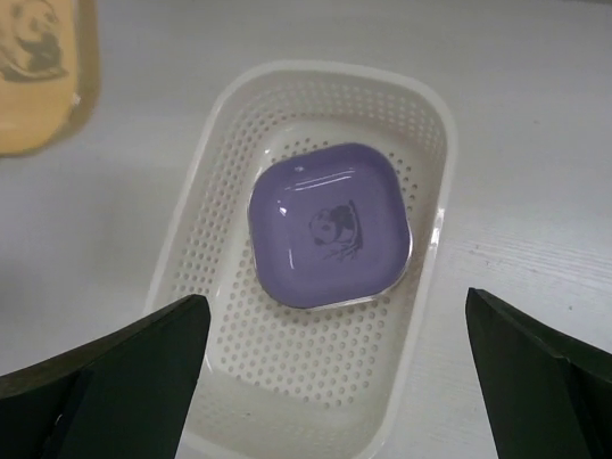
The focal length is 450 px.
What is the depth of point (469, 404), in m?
0.412
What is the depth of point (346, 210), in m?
0.439
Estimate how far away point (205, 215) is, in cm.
44.4
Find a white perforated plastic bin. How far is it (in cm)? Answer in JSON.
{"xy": [298, 394], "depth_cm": 44.0}
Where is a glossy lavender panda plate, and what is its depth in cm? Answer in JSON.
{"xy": [329, 223], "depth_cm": 44.1}
